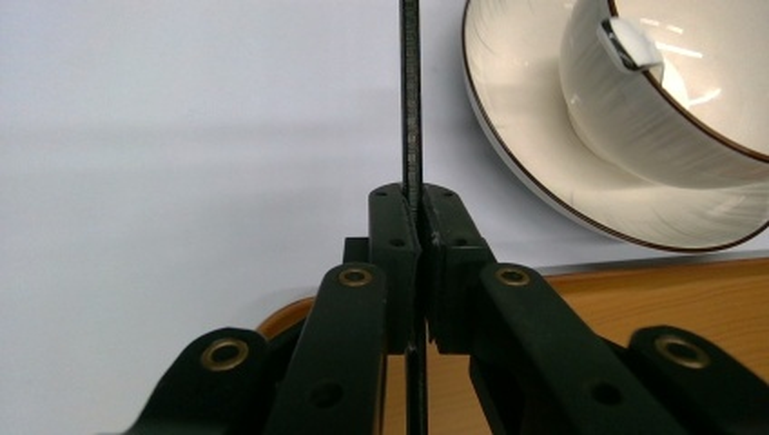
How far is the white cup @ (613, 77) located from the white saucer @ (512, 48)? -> About 8.3 centimeters.
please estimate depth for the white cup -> About 14.2 centimeters.
